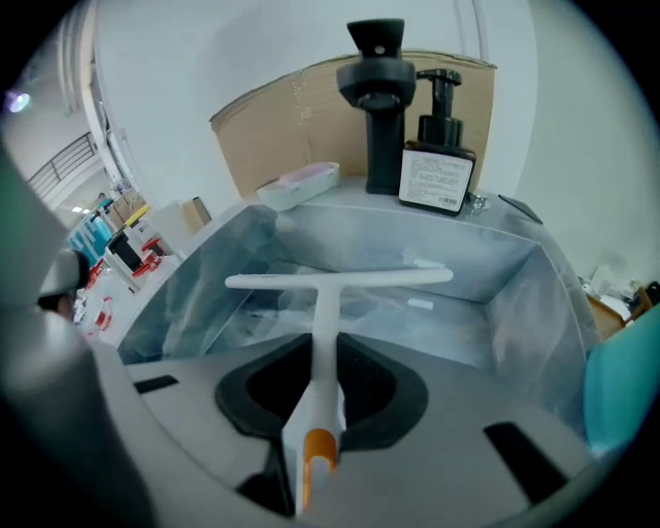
(1) How much farther into the scene does the point at <237, 134> lie than the point at <463, 227>? Tell me briefly.
Solution: My estimate is 15.7 cm.
(2) For the point at <262, 233> and the point at <416, 154>, how much farther from the camera is the first? Tell me briefly.
Solution: Around 15.3 cm, I think.
(3) From where the camera stands, is the point at <268, 240> or the point at <213, 226> closer? Tell me briefly.
Solution: The point at <213, 226> is nearer.
(4) How far away from the viewer does the point at <385, 185> sit? Tell me briefly.
Solution: About 17.8 cm from the camera.
(5) How far are the point at <268, 240> and the point at <237, 134> from each other? Tell me briefly.
Solution: approx 29.7 cm
(6) What's the straight distance from the point at <385, 185> over to the point at <262, 233>? Tell me briefly.
Solution: About 21.6 cm apart.
(7) Please give distance of the point at <213, 226> from the point at <463, 227>. Tell me briefly.
Solution: Straight line: 32.5 cm.
